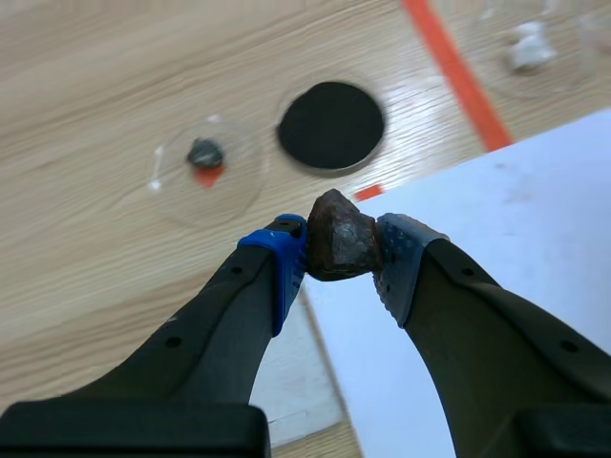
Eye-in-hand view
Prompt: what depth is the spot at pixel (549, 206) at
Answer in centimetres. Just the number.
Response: 25.1

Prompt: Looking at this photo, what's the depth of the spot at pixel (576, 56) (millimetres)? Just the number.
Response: 282

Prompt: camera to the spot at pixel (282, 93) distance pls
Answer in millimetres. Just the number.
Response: 301

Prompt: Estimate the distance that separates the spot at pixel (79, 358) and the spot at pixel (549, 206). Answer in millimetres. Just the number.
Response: 339

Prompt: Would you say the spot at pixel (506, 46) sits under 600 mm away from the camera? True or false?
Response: True

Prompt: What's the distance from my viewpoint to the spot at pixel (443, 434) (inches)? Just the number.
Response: 8.6

